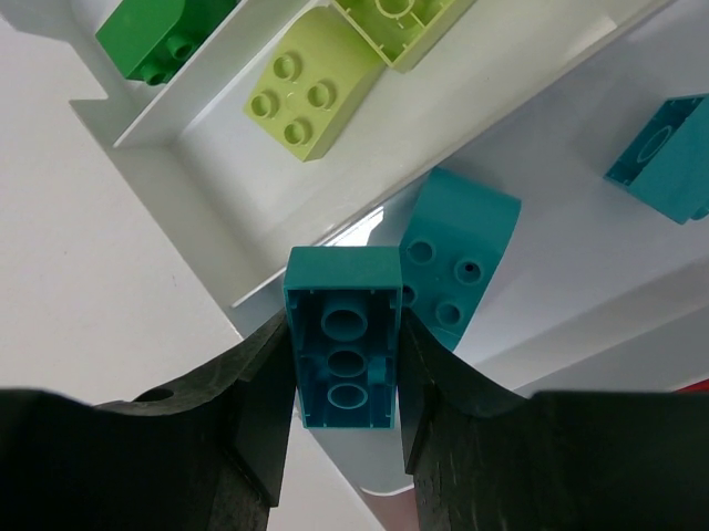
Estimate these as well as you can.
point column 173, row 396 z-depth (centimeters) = 7
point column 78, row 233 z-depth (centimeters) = 24
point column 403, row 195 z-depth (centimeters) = 18
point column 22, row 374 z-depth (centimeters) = 28
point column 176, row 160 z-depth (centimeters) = 20
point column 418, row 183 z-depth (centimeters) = 17
